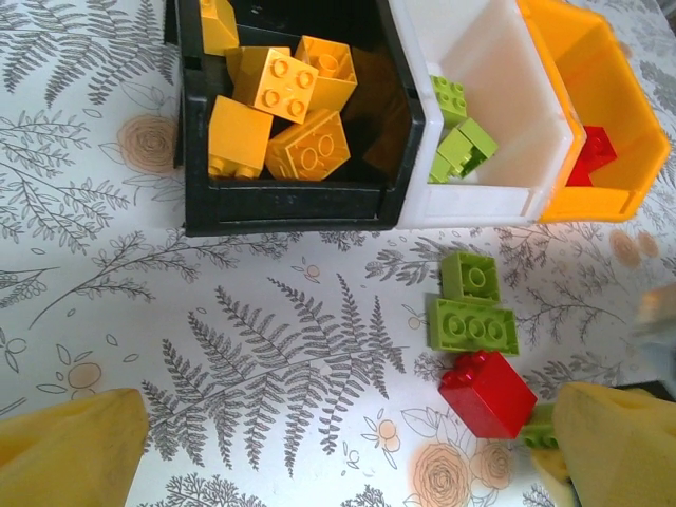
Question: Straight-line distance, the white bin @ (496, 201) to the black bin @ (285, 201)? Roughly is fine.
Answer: Roughly 0.15 m

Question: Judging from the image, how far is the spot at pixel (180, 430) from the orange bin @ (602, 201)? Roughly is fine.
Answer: Roughly 0.34 m

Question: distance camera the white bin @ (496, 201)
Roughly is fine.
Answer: Roughly 0.28 m

